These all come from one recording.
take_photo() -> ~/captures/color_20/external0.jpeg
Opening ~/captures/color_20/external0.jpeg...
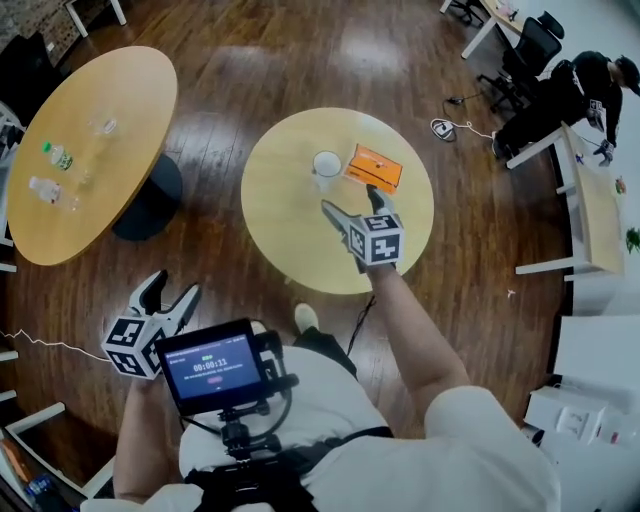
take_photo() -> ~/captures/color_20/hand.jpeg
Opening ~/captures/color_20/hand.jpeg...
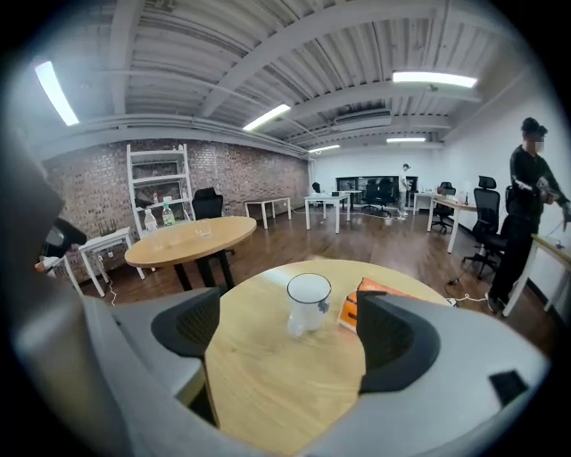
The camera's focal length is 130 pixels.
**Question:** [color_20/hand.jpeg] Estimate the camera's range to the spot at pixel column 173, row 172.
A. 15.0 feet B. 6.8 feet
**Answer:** B

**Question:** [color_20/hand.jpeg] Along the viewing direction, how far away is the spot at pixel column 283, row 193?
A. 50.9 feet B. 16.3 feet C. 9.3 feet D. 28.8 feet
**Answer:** B

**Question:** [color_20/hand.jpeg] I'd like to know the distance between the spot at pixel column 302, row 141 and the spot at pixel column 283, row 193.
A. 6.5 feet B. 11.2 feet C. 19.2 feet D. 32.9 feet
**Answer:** A

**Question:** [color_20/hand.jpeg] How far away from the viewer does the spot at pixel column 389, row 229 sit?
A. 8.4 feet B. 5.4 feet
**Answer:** A

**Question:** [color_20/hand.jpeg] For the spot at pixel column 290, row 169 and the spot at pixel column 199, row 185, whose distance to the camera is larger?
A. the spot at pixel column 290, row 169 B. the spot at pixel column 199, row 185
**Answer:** A

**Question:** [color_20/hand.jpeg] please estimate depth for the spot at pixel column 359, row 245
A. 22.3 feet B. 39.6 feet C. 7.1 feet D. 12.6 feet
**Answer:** C

